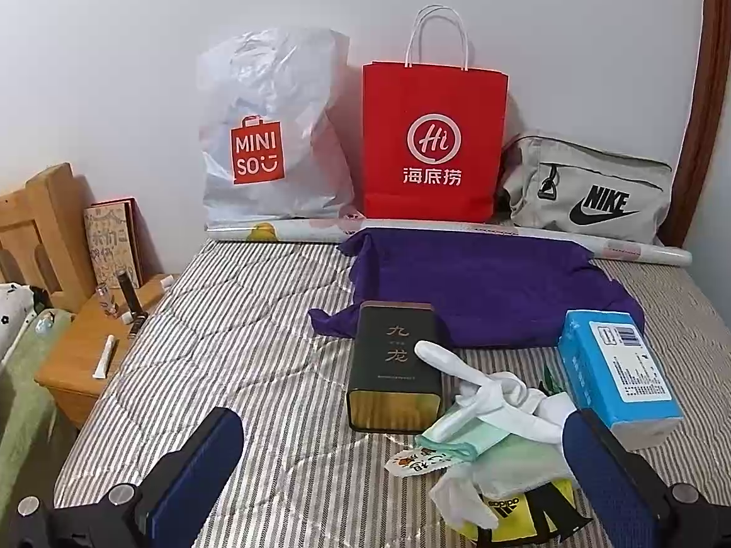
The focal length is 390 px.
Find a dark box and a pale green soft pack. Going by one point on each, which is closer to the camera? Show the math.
Dark box: at (395, 362), depth ≈ 33.3 cm
Pale green soft pack: at (512, 462), depth ≈ 26.8 cm
Compare the depths: 26.8 < 33.3
Closer to the camera: pale green soft pack
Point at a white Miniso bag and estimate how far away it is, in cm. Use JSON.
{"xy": [272, 129], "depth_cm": 50.9}
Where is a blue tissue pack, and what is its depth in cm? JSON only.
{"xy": [619, 368], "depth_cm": 33.9}
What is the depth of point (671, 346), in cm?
45.8
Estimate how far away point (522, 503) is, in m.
0.274
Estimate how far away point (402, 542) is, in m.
0.264
